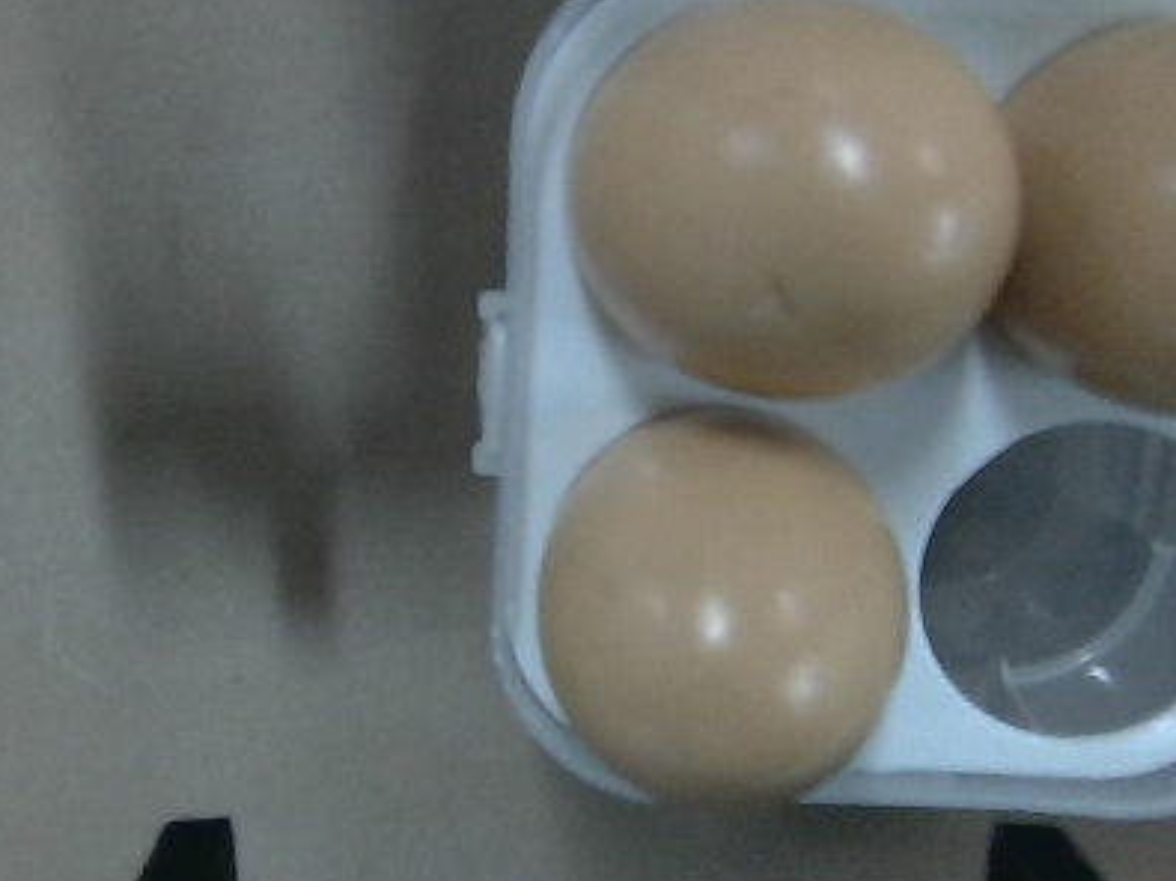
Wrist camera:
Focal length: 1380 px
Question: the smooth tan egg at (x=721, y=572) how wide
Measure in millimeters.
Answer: 38 mm

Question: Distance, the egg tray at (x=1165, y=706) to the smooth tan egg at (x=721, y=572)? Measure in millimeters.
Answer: 72 mm

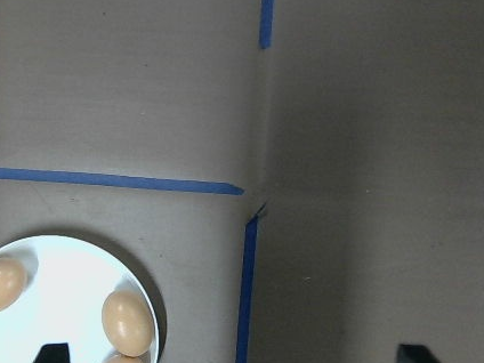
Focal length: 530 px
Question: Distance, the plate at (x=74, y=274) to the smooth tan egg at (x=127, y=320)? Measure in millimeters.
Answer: 68 mm

